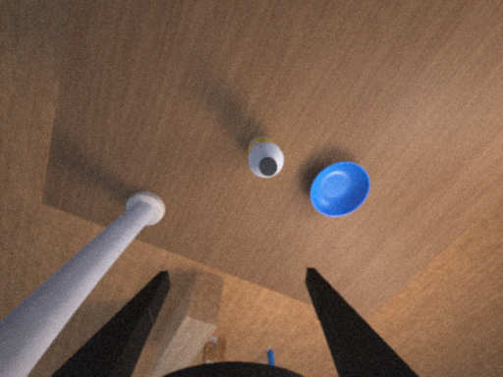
The bottle at (262,153): left or right of the hand?
right
The bowl at (340,188): left or right of the hand?
right
The surface at (195,56): left or right of the hand?
left
The surface at (328,197): left or right of the hand?
right
The surface at (327,199): left or right of the hand?
right
